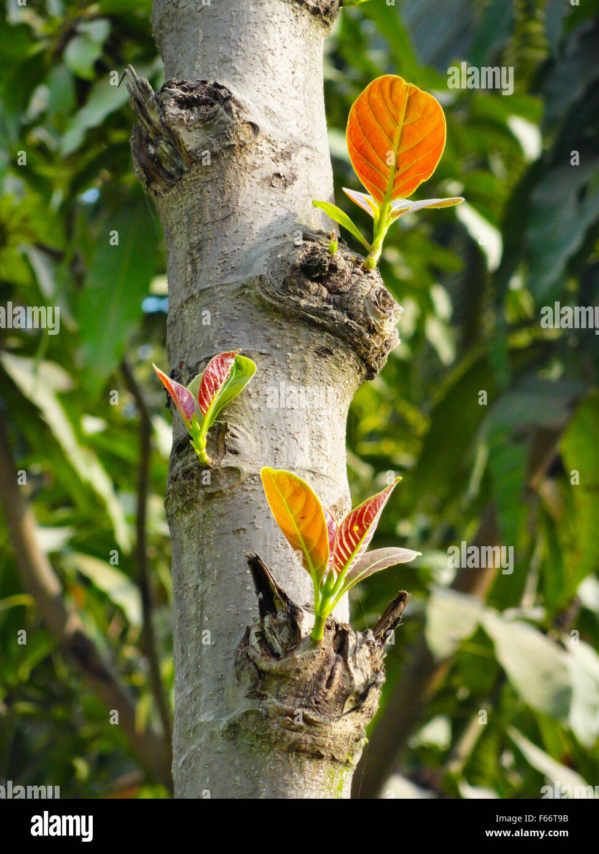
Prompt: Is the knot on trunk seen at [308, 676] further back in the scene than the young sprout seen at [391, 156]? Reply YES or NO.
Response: NO

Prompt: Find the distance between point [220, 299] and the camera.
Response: Along the camera's viewing axis, point [220, 299] is 757 mm out.

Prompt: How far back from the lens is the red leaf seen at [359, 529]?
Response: The range from the camera to the red leaf seen at [359, 529] is 697 mm.

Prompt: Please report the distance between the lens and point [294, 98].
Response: In this image, the depth of point [294, 98] is roughly 818 mm.

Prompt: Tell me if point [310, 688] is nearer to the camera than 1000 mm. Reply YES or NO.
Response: YES

